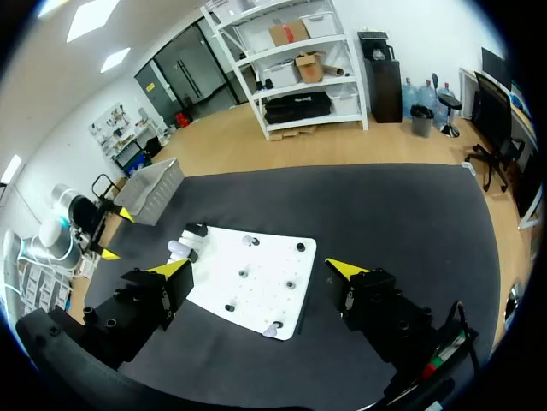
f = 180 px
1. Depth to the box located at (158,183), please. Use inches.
Around 19.3 inches.
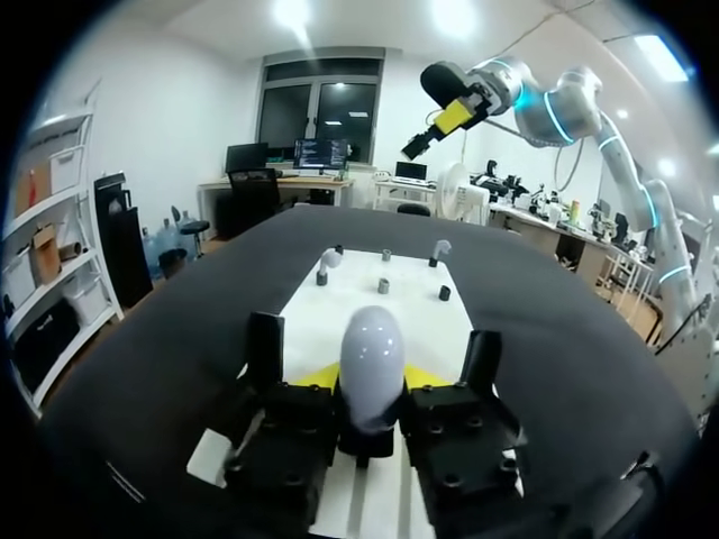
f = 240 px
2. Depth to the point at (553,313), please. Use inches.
Around 8.7 inches.
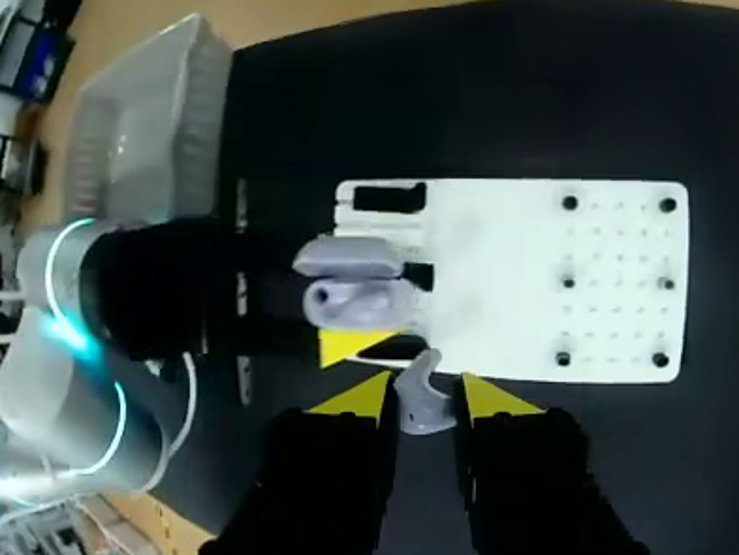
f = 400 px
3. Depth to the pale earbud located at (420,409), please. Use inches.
Around 4.0 inches.
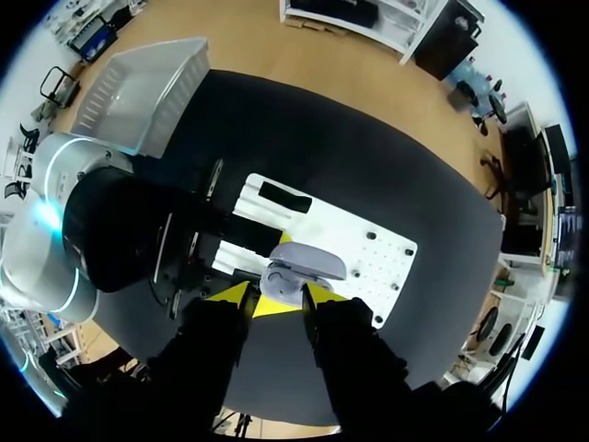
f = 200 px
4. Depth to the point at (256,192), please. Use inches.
Around 10.8 inches.
